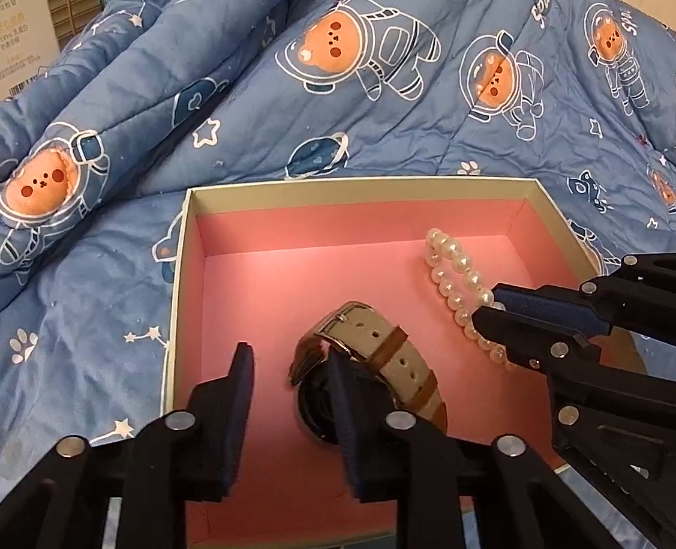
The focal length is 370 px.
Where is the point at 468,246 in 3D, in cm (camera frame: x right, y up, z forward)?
(8.3, 1.7, 22.2)

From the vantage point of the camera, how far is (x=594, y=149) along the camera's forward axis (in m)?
0.304

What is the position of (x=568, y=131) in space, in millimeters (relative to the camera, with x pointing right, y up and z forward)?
(236, 137, 296)

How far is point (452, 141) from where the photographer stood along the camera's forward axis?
274 millimetres

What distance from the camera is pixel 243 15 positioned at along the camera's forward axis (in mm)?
187

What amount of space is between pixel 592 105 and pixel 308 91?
1.082ft

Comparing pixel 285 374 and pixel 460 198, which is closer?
pixel 285 374

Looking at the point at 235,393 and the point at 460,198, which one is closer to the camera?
the point at 235,393

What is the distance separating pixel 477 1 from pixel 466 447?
0.976 ft

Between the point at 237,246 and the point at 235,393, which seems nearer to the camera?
the point at 235,393

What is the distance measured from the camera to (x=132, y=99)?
6.48 inches

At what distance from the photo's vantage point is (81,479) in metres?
0.051

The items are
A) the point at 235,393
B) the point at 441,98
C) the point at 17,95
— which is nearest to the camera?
the point at 235,393

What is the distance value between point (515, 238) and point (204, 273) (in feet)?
0.640

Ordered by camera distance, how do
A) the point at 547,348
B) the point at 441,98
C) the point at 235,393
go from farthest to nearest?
the point at 441,98, the point at 547,348, the point at 235,393

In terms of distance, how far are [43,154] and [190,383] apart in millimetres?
150

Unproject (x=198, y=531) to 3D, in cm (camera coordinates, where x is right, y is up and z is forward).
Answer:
(-4.6, -9.4, 10.2)

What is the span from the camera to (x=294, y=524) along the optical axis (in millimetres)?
121

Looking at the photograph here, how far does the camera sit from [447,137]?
0.271 meters

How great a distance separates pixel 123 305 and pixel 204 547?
0.128 m

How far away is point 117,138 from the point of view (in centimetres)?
16.5

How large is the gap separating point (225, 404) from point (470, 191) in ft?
0.557

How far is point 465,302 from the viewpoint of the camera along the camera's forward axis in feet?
0.607
